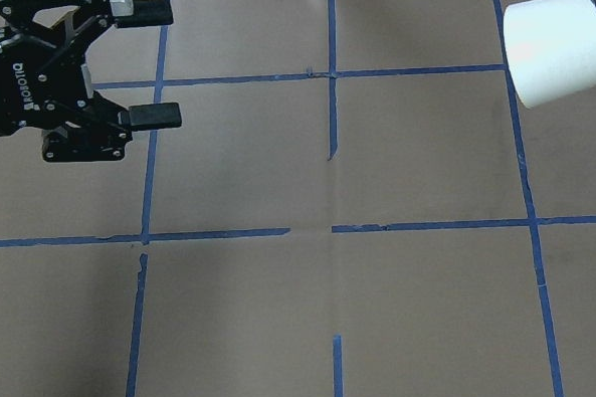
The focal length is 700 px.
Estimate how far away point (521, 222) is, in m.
0.87
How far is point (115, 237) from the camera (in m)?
0.90
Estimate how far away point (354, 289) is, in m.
0.85
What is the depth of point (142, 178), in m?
0.93
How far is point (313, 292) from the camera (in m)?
0.85
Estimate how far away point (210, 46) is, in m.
1.01
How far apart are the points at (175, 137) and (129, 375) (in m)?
0.33
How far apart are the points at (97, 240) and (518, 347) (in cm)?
53.5
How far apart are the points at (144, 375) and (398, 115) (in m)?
0.47
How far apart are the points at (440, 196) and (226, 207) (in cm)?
27.5
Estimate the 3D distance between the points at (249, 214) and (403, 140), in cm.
22.8
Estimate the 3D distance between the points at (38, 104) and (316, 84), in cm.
54.4
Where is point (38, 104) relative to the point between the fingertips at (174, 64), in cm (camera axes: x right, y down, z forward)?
-9.0, 3.1, -1.7
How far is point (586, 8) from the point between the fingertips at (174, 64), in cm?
28.2
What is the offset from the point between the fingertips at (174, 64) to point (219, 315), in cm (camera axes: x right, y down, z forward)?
-1.7, 21.5, 34.3
